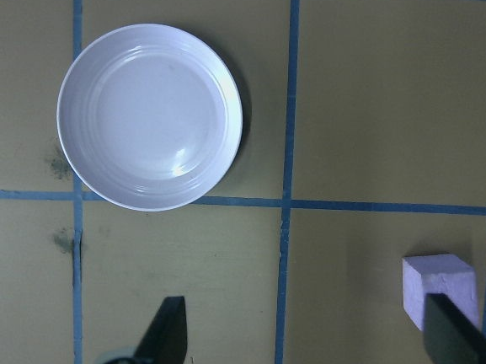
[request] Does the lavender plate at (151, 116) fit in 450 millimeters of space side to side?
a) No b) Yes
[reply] b)
